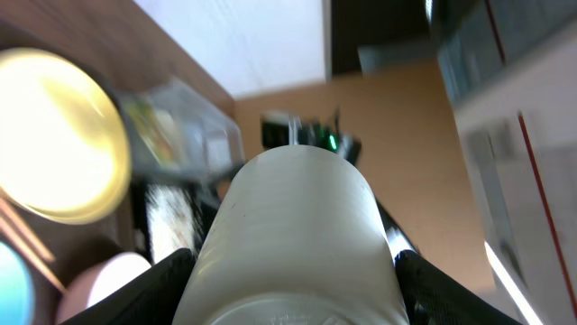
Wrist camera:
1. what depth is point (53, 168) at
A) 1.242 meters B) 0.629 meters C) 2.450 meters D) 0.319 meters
D
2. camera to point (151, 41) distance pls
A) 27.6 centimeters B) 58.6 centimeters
B
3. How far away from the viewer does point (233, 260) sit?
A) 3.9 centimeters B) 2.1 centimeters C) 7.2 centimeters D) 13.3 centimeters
C
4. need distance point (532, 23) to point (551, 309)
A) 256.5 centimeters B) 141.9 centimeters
A
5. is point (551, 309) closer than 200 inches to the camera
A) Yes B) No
A
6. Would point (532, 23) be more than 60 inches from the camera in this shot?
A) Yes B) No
A
